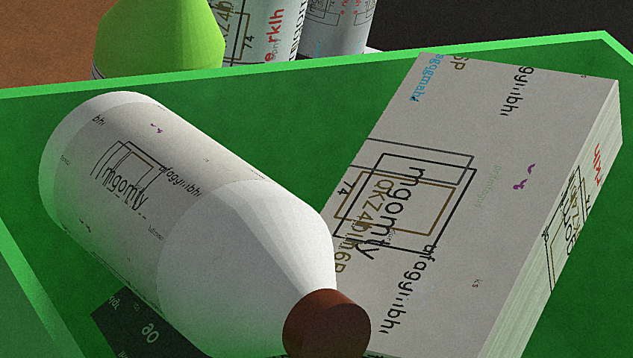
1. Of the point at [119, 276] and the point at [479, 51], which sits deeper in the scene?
The point at [479, 51].
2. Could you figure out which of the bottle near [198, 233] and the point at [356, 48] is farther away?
The point at [356, 48].
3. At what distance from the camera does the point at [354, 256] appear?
Approx. 0.71 m.
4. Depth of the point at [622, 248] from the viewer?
Approx. 0.92 m.
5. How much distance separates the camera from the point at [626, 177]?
Approx. 0.91 m.
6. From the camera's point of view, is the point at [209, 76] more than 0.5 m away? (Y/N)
Y.
